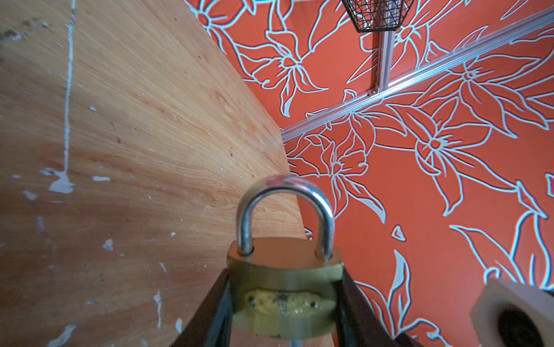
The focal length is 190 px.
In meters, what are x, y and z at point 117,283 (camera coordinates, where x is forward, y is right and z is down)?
(0.126, -0.107, 0.071)

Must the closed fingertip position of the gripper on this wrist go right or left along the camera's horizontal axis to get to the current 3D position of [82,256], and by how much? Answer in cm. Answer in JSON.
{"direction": "left", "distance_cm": 11.7}

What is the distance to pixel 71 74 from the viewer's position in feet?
0.465

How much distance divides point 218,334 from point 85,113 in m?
0.168

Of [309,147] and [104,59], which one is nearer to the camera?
[104,59]

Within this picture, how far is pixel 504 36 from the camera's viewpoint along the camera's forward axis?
60.9 cm

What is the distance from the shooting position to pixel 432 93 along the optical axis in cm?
65.0

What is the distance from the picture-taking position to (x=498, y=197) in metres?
0.507

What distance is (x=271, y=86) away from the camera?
0.594m

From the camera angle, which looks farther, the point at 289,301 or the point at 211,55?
the point at 211,55

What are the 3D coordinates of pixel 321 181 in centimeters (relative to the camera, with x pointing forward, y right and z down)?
(70.4, 14.6, 5.0)

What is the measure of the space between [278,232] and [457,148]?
1.916 ft

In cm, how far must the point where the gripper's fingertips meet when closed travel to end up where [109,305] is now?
11.1

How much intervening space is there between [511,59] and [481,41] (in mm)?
96

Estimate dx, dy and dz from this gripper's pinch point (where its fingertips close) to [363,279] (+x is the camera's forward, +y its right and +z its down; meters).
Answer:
(0.472, 0.238, 0.257)

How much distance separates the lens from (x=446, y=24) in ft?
1.801

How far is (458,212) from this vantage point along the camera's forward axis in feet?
1.737

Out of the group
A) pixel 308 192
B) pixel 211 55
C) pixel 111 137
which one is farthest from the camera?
pixel 211 55

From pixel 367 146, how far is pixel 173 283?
668 millimetres

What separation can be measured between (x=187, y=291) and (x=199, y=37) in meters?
0.380

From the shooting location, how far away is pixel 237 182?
0.315m

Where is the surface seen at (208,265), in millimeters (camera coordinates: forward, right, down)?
(200, -76, 95)

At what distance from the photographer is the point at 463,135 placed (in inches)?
22.80

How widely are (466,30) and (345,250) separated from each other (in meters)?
0.720

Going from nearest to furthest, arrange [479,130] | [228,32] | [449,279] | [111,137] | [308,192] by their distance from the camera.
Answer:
1. [308,192]
2. [111,137]
3. [228,32]
4. [449,279]
5. [479,130]

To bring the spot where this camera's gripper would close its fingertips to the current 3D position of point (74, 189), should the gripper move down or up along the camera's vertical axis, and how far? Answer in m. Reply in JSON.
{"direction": "up", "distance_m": 0.037}

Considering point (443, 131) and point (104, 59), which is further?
point (443, 131)
